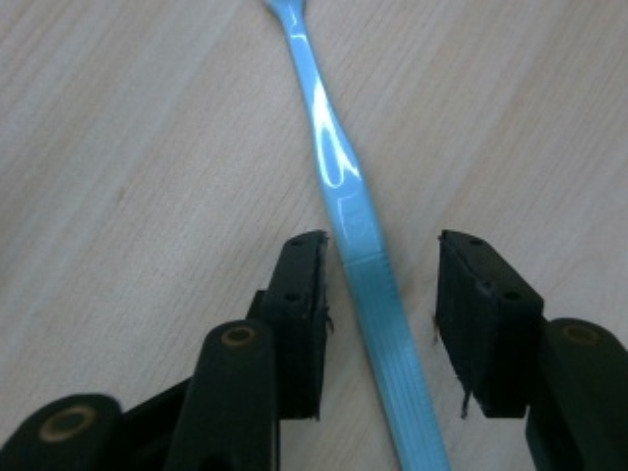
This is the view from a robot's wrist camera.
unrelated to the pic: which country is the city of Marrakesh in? Morocco
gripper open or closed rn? Open
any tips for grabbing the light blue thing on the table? Close the jaws across the ribbed part of the handle, since the smooth glossy part could slip.
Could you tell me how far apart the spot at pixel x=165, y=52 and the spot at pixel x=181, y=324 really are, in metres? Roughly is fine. 0.08
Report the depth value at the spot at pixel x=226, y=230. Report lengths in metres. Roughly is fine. 0.12
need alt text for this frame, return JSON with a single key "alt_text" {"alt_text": "Black gripper jaws on either side of a light blue ribbed handle lying on a pale wood-grain surface"}
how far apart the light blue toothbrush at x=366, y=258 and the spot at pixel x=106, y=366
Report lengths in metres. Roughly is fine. 0.08
